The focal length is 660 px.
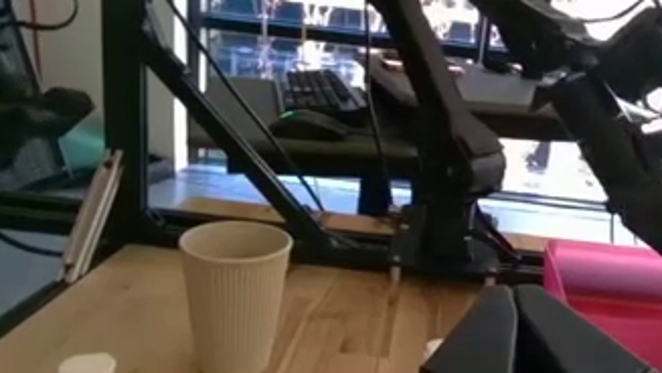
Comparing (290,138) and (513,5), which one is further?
(290,138)

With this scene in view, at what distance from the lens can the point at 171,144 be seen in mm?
3633

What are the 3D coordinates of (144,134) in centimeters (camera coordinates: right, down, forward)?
(-19.3, -5.5, 75.7)

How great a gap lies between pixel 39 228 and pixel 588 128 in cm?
61.5

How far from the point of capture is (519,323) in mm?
85

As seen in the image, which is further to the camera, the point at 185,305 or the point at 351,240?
the point at 351,240

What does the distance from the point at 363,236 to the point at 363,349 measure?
23.0 cm

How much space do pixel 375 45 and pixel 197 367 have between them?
10.241ft

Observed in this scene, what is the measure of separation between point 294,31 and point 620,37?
316.9 centimetres

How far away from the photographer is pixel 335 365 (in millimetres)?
559

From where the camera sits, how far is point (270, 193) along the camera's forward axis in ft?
2.462

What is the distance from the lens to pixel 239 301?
1.672 ft

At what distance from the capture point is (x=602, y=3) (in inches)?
130.11

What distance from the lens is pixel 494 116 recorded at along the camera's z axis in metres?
1.083

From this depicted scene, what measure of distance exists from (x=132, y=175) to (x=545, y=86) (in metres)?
0.448

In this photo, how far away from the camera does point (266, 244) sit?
54.8 centimetres

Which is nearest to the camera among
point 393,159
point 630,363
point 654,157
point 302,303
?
point 630,363

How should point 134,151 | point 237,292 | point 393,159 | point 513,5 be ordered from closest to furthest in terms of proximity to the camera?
point 237,292 < point 513,5 < point 134,151 < point 393,159

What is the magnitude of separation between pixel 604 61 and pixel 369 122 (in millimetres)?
591

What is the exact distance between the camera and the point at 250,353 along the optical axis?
53.2 centimetres

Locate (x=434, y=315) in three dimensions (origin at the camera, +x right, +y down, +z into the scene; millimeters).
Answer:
(103, 128, 646)

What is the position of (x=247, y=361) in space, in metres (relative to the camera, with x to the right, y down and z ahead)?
(-0.062, 0.137, 0.534)

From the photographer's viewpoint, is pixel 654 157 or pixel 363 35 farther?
pixel 363 35
